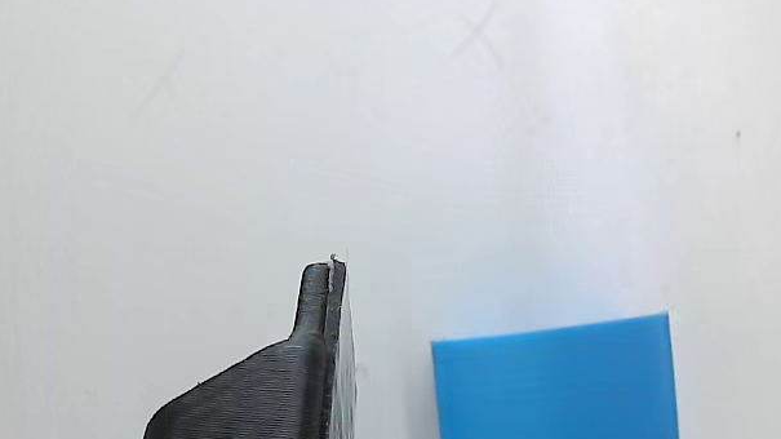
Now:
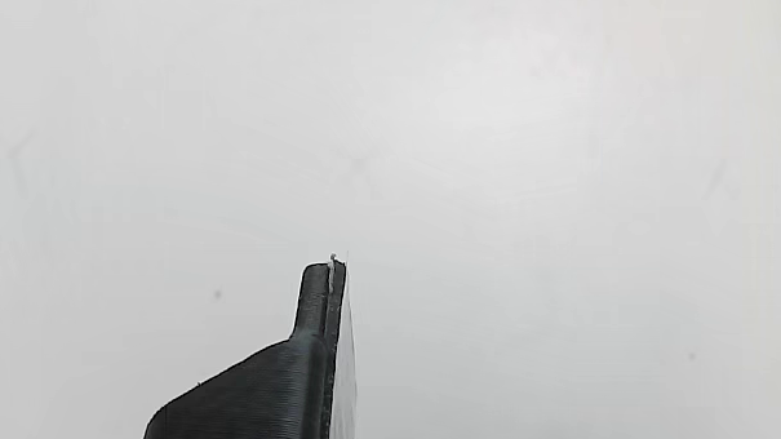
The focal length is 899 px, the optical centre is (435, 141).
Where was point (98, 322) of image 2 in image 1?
[602, 204]
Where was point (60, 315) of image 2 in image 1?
[560, 205]
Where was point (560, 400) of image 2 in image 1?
out of view
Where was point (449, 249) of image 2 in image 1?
out of view
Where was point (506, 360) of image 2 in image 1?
out of view
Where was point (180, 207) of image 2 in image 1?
[659, 82]
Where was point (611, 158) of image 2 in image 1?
out of view
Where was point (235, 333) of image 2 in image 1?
[731, 192]
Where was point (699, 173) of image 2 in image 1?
out of view
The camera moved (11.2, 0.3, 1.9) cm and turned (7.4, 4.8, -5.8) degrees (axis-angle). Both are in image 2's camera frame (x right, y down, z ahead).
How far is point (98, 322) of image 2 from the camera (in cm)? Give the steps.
Match in image 1: (602, 204)
Lens distortion: too large to triangulate
Depth ≈ 21.7 cm
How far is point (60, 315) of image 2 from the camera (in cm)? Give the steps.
Match in image 1: (560, 205)
Lens distortion: too large to triangulate
Depth ≈ 21.7 cm
